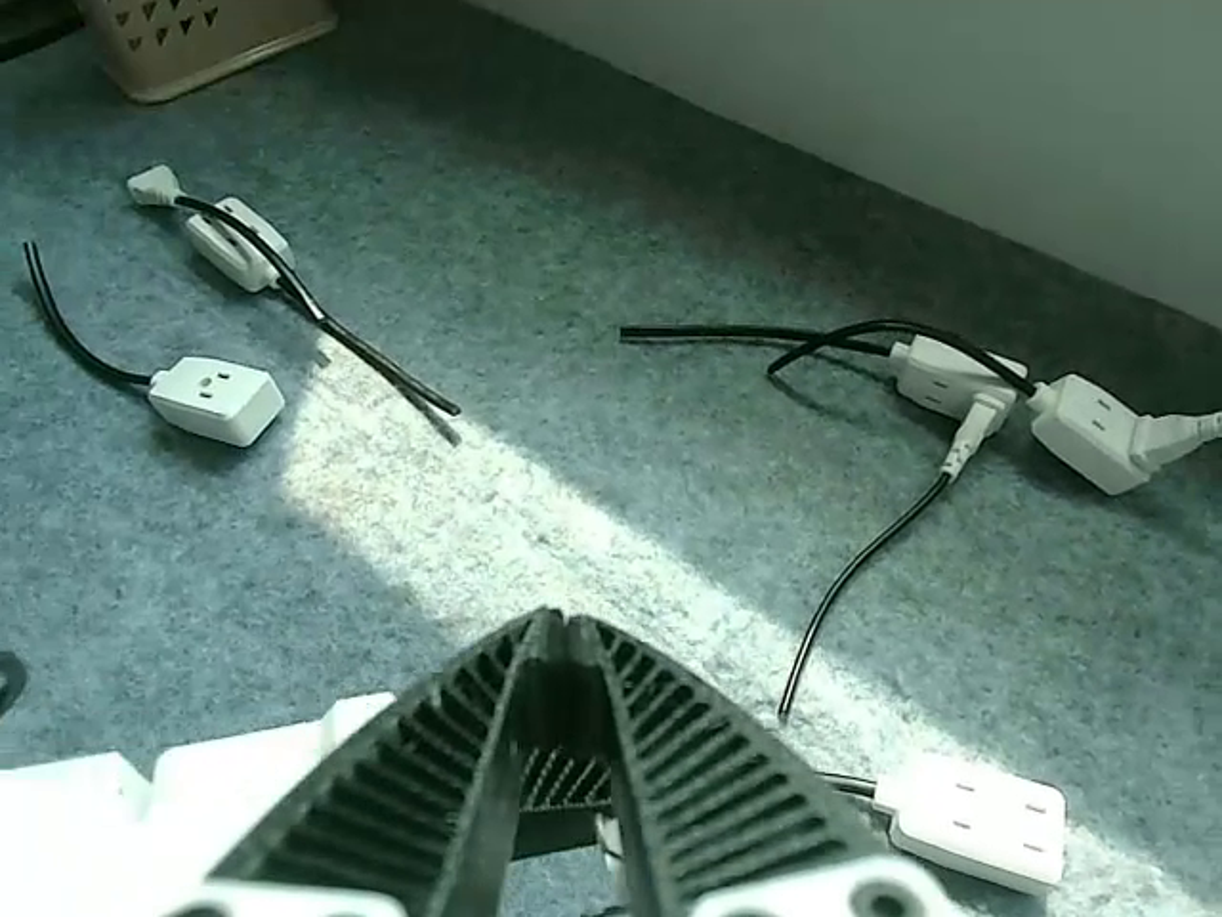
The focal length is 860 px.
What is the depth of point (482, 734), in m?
0.100
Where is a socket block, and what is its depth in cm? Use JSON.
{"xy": [974, 816], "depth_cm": 28.0}
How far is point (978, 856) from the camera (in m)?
0.273
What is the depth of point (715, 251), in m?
0.453
